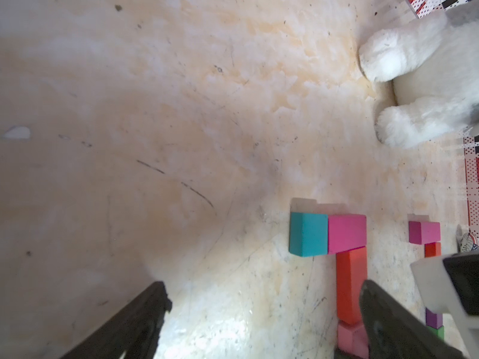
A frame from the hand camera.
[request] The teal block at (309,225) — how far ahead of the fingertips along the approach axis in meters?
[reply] Estimated 0.058 m.
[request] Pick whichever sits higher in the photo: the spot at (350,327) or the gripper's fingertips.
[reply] The gripper's fingertips are higher in the photo.
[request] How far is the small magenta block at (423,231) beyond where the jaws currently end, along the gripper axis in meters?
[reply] 0.161 m more.
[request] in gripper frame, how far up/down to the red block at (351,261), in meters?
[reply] Go 0.056 m down.
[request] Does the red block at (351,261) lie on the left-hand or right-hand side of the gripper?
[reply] Hmm, right.
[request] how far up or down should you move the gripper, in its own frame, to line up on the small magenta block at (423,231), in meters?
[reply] Go 0.105 m down.
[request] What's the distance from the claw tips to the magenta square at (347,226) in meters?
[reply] 0.114 m away.
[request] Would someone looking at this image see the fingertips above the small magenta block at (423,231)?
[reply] No.
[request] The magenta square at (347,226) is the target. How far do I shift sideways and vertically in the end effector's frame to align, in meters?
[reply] It's 0.077 m right and 0.029 m down.
